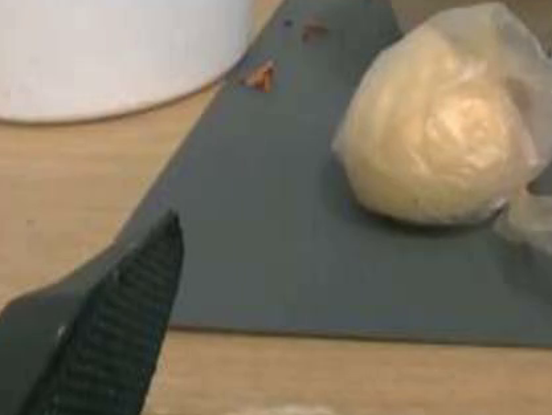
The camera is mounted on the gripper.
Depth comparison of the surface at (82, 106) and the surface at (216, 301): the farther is the surface at (82, 106).
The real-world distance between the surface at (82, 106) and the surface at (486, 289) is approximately 24.5 cm.
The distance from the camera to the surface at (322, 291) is 24.3 cm.
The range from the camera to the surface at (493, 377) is 20.0 cm.
